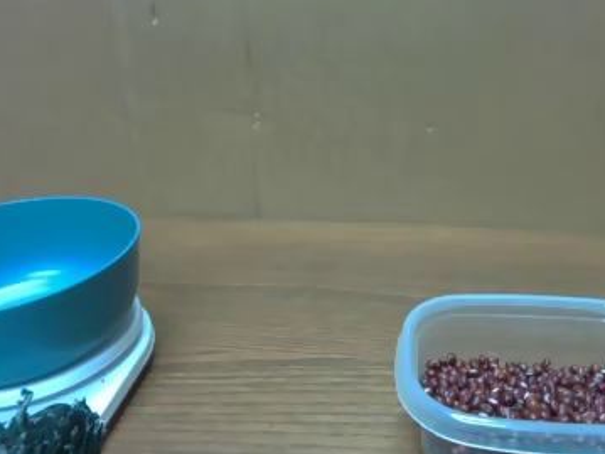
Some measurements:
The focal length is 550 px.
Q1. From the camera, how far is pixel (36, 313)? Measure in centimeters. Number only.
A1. 31.6

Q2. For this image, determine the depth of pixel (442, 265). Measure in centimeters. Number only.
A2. 52.9

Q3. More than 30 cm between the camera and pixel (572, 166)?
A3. yes

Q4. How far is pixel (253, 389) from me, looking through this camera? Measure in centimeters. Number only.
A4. 38.5

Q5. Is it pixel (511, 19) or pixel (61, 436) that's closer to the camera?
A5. pixel (61, 436)

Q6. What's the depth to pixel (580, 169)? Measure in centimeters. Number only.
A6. 55.9

